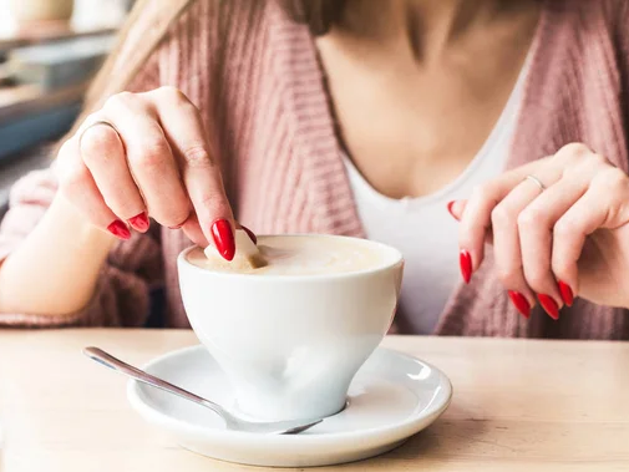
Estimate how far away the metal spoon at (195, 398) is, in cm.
51.3
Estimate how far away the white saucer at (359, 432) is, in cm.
52.3
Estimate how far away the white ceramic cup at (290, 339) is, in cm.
49.8
